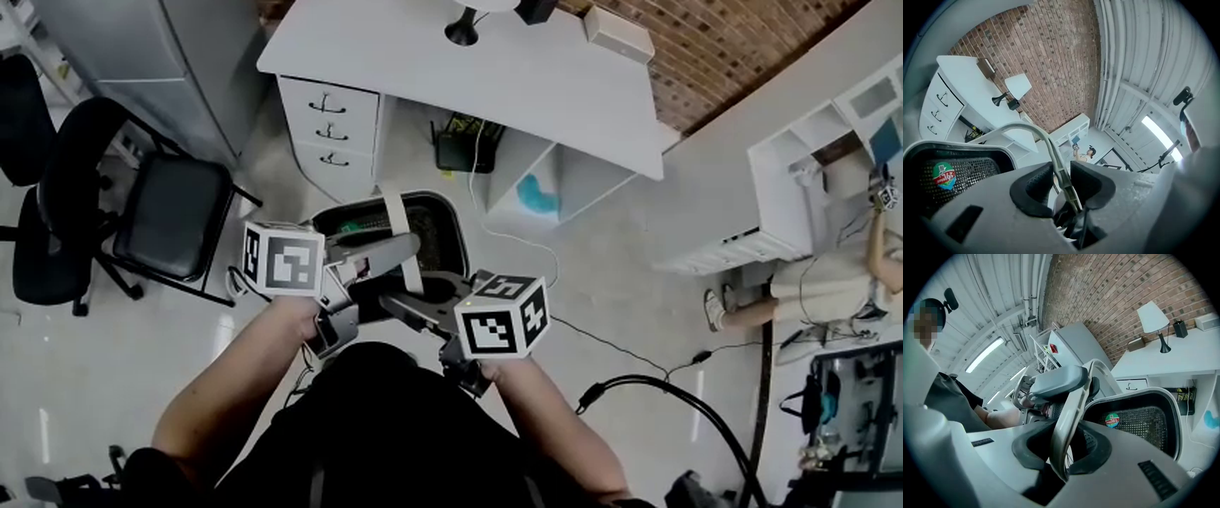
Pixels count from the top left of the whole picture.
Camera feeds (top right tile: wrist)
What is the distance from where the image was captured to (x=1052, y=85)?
1.07 m

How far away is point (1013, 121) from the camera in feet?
2.40

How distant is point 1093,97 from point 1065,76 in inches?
39.32

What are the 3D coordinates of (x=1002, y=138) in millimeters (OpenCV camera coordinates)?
(-665, 185, 712)

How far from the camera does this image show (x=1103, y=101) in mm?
1791

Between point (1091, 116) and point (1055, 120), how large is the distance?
1299 mm

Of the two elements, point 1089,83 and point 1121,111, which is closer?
point 1089,83

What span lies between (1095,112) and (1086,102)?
75.1 cm

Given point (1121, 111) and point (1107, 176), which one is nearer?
point (1107, 176)

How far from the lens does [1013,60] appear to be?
60.7 centimetres

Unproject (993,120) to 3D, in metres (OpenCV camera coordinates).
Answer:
(-0.477, -0.015, 0.422)

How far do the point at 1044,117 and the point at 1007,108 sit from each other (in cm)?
71.0

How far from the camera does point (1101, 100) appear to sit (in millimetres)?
1777

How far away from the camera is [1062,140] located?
1.73 m

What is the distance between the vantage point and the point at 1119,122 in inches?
80.48

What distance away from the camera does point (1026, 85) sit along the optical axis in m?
0.55

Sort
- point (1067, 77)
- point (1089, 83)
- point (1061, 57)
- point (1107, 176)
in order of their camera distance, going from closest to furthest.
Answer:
point (1107, 176) → point (1061, 57) → point (1067, 77) → point (1089, 83)

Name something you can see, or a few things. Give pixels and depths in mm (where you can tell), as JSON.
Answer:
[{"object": "handle", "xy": [1060, 169], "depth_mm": 92}, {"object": "round sticker", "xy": [944, 175]}]
